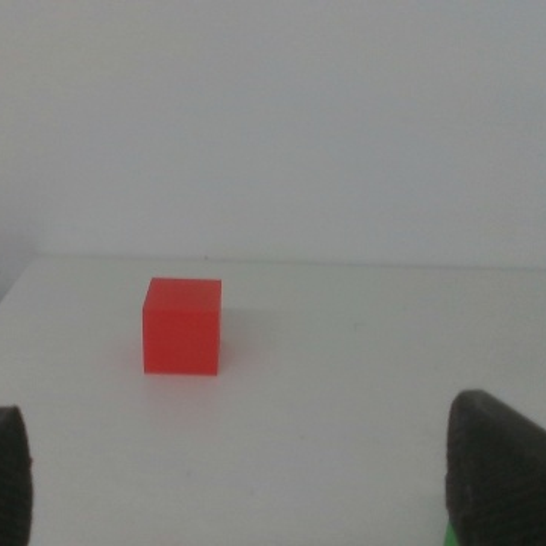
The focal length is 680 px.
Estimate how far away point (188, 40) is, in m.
0.570
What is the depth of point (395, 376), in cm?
47.4
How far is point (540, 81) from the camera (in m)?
0.590
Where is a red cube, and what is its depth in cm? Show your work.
Location: (181, 310)
Edge pixels: (180, 373), (182, 279)
Span in the image = sqrt((182 - 180)**2 + (373 - 279)**2) = 94 px
Actual span ~ 6.5 cm
Depth = focal length * actual span / span in the image = 680 * 6.5 / 94 = 47.0 cm
